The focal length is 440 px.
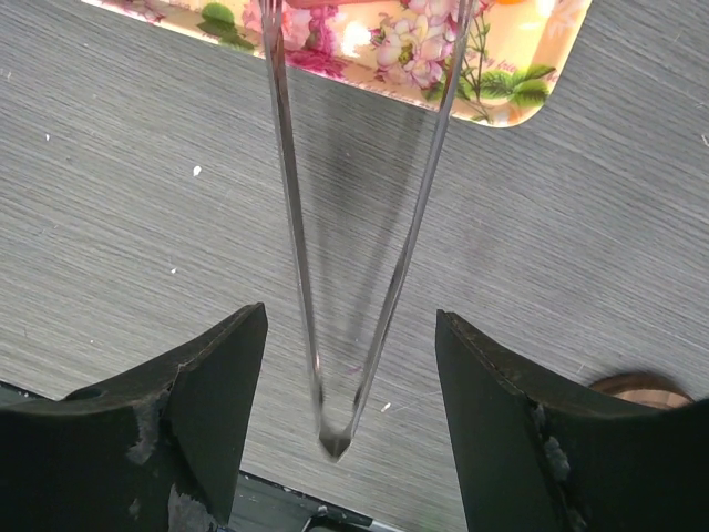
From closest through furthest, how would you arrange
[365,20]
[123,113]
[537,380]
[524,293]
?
[537,380]
[365,20]
[123,113]
[524,293]

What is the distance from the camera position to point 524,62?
0.206m

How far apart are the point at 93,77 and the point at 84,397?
20.5cm

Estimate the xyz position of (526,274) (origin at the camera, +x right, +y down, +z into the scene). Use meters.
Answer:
(0.098, 0.005, 0.248)

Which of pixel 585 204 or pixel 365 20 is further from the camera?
pixel 585 204

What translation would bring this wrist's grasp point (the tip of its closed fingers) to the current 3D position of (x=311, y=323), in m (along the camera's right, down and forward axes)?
(-0.024, 0.017, 0.113)

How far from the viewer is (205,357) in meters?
0.096

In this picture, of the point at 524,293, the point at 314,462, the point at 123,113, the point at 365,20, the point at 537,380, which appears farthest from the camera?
the point at 314,462

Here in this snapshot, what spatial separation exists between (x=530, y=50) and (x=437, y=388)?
0.197 meters

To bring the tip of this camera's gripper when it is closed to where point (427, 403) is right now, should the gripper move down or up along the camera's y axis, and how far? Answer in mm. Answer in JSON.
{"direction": "down", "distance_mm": 72}

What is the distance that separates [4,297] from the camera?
0.263 meters

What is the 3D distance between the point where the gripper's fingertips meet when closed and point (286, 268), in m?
0.109

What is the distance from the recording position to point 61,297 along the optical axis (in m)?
0.262

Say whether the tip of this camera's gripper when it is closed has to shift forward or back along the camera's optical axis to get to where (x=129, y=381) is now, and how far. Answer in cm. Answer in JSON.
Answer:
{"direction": "back", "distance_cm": 6.7}

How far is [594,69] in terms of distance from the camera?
0.209 meters

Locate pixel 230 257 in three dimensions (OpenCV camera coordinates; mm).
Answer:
(-72, -5, 249)

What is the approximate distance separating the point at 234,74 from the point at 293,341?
0.503 feet

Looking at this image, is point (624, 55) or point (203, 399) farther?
point (624, 55)

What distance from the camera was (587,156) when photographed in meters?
0.224

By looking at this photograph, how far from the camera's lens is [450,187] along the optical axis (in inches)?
9.11

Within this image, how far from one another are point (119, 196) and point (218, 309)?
0.084 meters

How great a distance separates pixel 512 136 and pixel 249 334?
0.550 feet

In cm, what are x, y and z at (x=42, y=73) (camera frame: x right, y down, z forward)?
(-15.8, -9.7, 21.6)

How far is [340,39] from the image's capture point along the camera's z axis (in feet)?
0.671

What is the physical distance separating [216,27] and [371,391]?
0.221 metres

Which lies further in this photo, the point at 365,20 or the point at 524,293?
the point at 524,293

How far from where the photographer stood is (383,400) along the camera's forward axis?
11.10 inches
